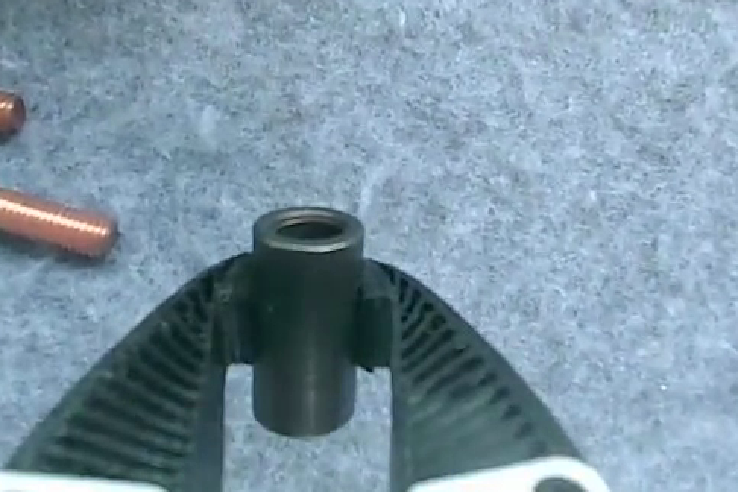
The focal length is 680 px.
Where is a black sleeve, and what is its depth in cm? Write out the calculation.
Location: (305, 372)
Edge pixels: (297, 436), (310, 207)
Span in pixels = sqrt((310 - 297)**2 + (436 - 207)**2) = 229 px
True span ~ 4.0 cm
Distance from the camera = focal length * true span / span in pixels = 680 * 4.0 / 229 = 11.9 cm
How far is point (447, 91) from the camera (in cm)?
16.8
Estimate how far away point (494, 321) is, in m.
0.160
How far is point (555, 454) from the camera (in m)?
0.082
